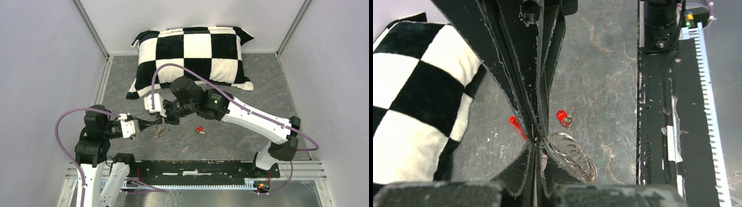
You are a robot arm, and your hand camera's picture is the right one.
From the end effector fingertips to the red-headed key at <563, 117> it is 35cm.
